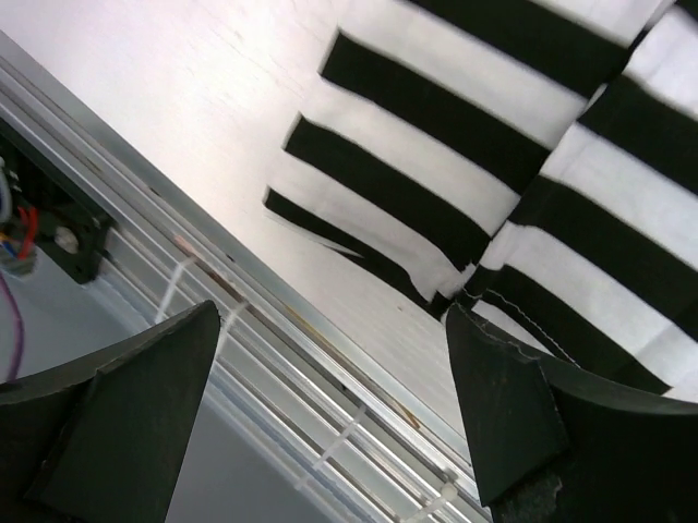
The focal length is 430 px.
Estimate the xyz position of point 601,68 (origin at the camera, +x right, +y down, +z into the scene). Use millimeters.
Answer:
(87, -69, 145)

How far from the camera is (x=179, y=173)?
248 mm

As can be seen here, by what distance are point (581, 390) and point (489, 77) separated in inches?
5.10

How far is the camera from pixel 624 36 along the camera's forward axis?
141mm

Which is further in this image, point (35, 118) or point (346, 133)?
point (35, 118)

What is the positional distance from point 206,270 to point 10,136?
0.574 feet

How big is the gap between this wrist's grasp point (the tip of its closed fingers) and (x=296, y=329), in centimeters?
12.0

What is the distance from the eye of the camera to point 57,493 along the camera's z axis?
7.0 cm

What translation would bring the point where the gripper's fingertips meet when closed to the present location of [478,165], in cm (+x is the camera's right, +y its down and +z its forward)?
(5.9, -5.9, 2.5)

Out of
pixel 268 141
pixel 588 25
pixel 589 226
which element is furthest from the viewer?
pixel 268 141

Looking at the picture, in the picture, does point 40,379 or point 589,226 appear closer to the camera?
point 40,379

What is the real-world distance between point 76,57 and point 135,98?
48mm

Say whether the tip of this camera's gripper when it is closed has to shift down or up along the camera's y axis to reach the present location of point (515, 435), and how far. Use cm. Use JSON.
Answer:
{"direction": "down", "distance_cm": 1.9}

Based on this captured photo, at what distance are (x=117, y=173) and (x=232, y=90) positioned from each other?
0.128 metres

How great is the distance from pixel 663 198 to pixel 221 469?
33.6 centimetres

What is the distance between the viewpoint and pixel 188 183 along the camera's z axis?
0.247 m

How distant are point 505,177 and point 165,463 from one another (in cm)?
15.4

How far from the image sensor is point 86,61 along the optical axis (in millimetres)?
248

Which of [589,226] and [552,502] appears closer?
[552,502]

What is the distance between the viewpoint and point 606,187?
159 mm

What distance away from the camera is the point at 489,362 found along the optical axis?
0.107 metres

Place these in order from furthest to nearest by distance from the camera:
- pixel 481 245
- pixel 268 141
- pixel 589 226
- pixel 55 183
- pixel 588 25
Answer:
pixel 55 183, pixel 268 141, pixel 481 245, pixel 589 226, pixel 588 25

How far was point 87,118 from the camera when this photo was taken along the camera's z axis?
284mm

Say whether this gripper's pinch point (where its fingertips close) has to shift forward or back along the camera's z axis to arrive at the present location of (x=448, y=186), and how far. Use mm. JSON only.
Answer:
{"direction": "forward", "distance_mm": 35}

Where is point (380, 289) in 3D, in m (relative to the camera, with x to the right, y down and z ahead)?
(0.016, 0.011, 0.217)

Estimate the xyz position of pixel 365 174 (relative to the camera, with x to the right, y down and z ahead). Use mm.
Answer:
(8, -43, 197)

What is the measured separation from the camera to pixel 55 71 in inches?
10.30
